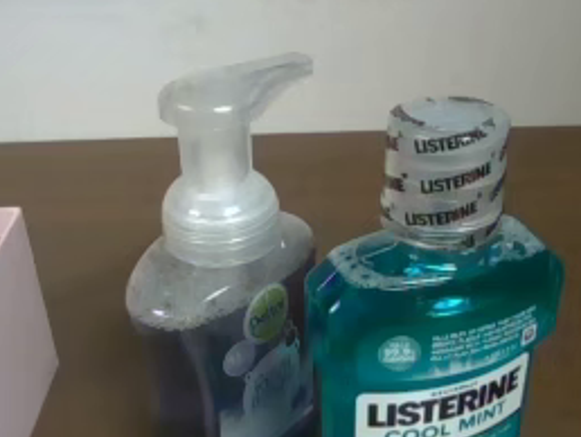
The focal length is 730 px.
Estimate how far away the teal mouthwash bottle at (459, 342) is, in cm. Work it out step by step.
Real span ≈ 7.2 cm
Endpoints: (307, 342), (543, 342)
Span in the image = 543 - 307 = 236 px
Depth = focal length × real span / span in the image = 730 × 7.2 / 236 = 22.3 cm
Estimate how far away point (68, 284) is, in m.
0.442
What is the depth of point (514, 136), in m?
0.601
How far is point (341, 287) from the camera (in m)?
0.205
